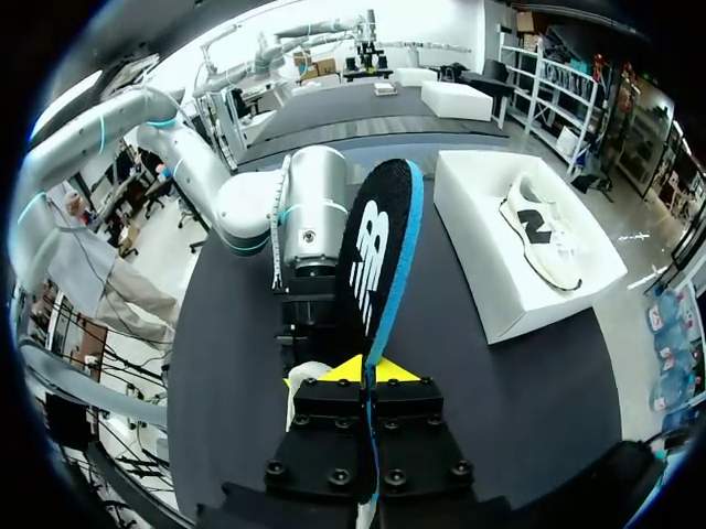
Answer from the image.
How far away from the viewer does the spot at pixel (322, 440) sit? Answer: 6.1 cm
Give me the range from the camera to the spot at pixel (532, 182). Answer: 43.4 cm
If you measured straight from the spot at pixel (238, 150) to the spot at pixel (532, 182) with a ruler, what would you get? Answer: 196.2 cm
